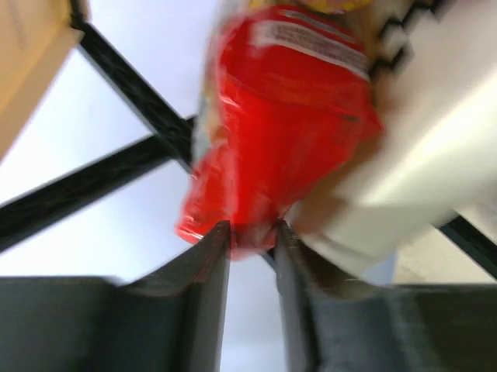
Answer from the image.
<question>How far would my fingertips travel in a straight line to get to the red bag seen at column 279, row 116 (centimeters)?</question>
<answer>6.7 cm</answer>
